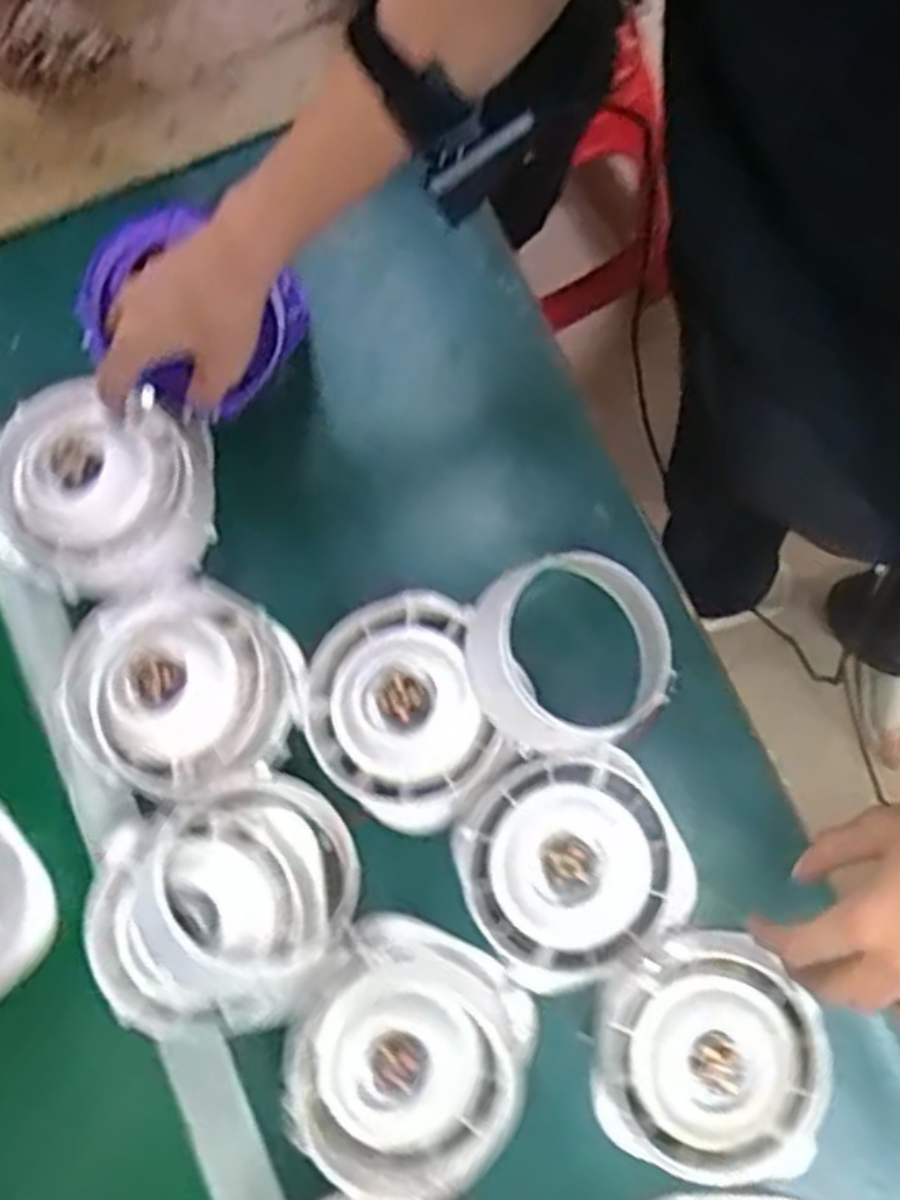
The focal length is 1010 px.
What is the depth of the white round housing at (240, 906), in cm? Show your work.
Edges: (85, 906), (356, 906)
Actual size ≈ 17.0 cm
Size in the image = 356 − 85 = 271 px
Depth = focal length × actual size / size in the image = 1010 × 17.0 / 271 = 63.4 cm
